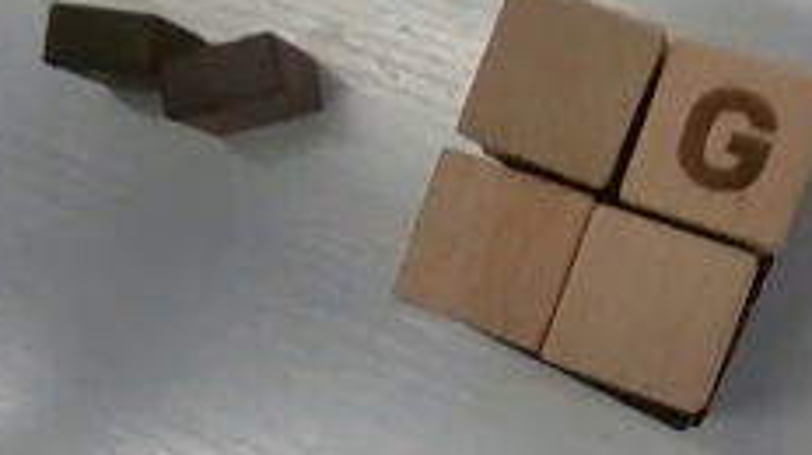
Answer true or false: the wood block tower is to the right of the dark blocks.
True.
If the picture were mirrored vertically, on which side of the dark blocks would the wood block tower show up, right or left?
Right.
